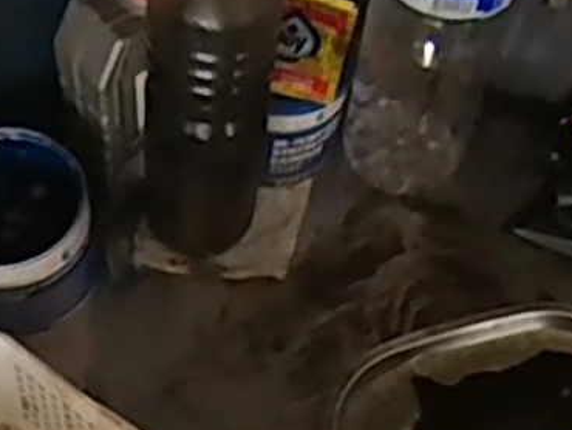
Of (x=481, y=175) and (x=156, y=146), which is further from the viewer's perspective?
(x=481, y=175)

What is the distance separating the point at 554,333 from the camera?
0.687 m

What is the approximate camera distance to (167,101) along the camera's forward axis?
0.616 metres

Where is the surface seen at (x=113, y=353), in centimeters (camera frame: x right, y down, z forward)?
(-11.4, 9.1, 68.8)

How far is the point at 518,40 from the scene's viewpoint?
2.551 feet

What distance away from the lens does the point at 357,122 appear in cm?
79.1

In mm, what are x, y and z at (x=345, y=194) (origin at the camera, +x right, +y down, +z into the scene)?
(43, -15, 776)

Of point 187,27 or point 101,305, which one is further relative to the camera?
point 101,305

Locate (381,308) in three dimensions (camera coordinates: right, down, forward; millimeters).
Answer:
(65, 64, 716)

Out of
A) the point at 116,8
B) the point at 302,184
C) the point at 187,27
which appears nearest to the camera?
the point at 187,27

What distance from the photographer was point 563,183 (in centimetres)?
76.5

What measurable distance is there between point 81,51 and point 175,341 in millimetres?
197

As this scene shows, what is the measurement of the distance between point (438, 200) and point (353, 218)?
65mm

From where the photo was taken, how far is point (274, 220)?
757mm

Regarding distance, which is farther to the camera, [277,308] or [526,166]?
[526,166]

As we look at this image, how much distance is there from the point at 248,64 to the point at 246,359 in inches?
8.10

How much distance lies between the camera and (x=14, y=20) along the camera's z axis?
0.685m

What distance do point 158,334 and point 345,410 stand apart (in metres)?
0.137

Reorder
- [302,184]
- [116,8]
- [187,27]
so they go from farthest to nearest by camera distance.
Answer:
[302,184] → [116,8] → [187,27]

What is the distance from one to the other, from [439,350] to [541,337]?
0.067 m

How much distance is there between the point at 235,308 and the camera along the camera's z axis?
708 mm

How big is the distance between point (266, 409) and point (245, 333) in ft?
0.186

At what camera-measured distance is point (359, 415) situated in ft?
2.159
